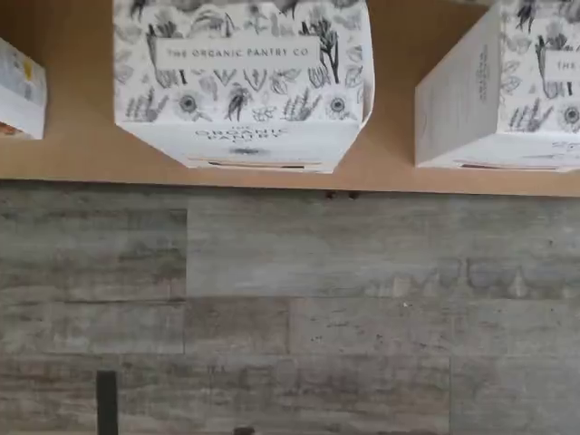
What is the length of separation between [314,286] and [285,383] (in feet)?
0.311

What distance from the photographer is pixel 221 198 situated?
519 millimetres

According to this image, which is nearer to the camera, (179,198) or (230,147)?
(230,147)

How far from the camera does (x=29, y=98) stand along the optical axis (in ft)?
1.351

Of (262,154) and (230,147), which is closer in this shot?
(230,147)

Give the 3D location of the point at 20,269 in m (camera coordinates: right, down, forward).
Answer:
(-0.259, 0.039, 0.515)

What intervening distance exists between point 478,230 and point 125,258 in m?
0.335

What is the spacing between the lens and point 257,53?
10.08 inches

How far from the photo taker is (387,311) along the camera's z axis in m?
0.516

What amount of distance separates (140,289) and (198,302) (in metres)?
0.056

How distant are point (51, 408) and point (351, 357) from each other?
28.4cm

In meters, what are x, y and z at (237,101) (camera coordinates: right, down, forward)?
(-0.028, -0.060, 0.259)

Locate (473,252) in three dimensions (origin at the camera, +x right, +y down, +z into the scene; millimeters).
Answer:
(166, 23, 518)

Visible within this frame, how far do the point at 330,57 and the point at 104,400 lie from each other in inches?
15.86

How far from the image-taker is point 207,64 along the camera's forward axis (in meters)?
0.258

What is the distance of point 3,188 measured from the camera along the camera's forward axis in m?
0.515

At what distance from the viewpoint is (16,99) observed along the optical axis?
1.288 ft

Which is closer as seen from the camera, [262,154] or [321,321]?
[262,154]

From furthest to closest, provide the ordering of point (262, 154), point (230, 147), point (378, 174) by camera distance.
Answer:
1. point (378, 174)
2. point (262, 154)
3. point (230, 147)

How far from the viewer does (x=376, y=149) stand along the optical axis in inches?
17.59

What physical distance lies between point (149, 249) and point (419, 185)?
255 millimetres

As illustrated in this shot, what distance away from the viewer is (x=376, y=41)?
44.8cm

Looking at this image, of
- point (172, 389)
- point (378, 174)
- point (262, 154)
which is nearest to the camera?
point (262, 154)
